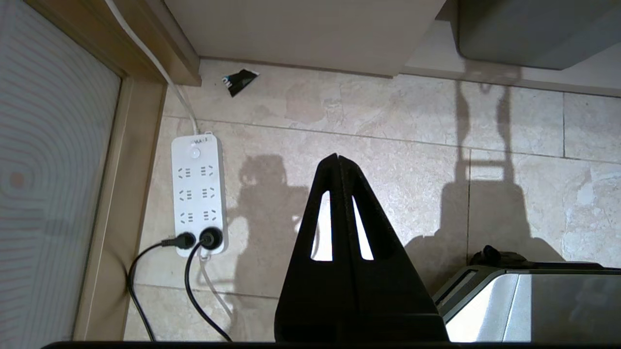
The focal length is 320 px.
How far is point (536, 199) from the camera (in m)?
0.625
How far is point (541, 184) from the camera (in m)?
0.629
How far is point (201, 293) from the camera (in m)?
0.590
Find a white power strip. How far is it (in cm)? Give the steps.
Position in the image: (197, 149)
Edges: (195, 135), (202, 256)
Span in pixels = sqrt((202 - 195)^2 + (256 - 135)^2) = 121 px
Actual span: about 22.3 cm
Distance = focal length * actual span / span in pixels = 320 * 22.3 / 121 = 59.0 cm
